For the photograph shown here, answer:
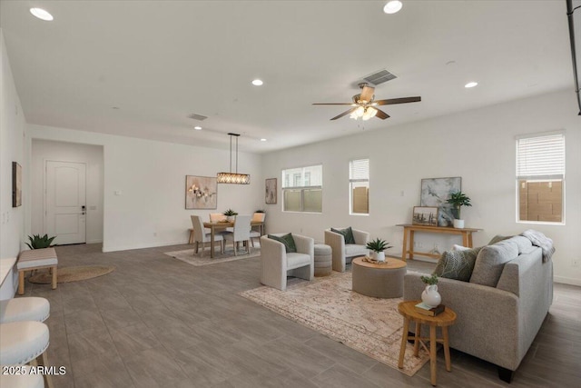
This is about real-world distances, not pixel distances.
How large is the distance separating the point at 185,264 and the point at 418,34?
5354mm

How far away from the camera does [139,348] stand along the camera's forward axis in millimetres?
2496

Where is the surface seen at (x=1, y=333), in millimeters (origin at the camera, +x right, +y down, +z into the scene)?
(-1461, 706, 1424)

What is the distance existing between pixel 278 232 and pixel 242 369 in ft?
23.6

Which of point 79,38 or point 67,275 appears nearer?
point 79,38

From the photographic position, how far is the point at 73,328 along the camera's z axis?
2883mm

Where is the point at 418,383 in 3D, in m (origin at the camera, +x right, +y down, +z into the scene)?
(0.91, 1.35, 2.01)

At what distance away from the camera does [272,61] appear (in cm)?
337

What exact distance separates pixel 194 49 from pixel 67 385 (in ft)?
10.5

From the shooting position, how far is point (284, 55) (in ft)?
10.6

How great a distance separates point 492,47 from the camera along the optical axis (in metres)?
3.10

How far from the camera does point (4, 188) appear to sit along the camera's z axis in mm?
3180

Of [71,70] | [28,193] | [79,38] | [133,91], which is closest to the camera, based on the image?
[79,38]

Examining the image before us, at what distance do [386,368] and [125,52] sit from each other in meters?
4.05

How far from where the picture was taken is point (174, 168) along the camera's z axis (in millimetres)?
8141

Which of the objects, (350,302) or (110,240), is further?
(110,240)

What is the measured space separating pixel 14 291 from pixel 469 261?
563 cm

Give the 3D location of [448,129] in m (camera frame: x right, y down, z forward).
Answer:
(3.13, -1.28, 5.59)

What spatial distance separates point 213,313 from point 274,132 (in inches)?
181

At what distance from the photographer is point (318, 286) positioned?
13.8 feet

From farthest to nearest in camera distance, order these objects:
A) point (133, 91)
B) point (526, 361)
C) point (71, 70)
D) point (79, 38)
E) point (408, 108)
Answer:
point (408, 108) → point (133, 91) → point (71, 70) → point (79, 38) → point (526, 361)

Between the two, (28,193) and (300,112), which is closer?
(300,112)

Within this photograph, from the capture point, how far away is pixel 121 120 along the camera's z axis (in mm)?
5840
